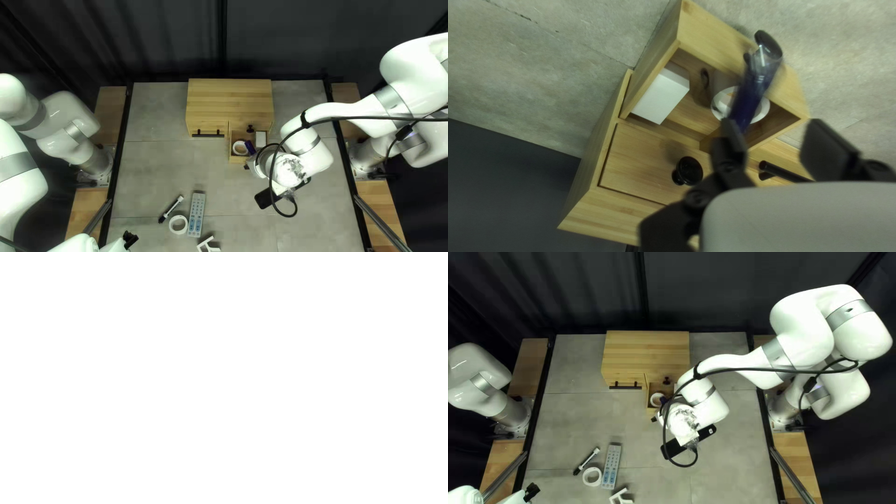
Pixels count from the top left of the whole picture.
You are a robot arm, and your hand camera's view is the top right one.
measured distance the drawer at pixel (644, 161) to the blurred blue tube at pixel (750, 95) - 0.121 metres
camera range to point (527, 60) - 0.323 metres
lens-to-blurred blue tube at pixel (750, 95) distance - 0.212 metres
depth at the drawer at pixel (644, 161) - 0.254 metres
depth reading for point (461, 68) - 0.347 metres
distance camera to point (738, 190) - 0.082 metres
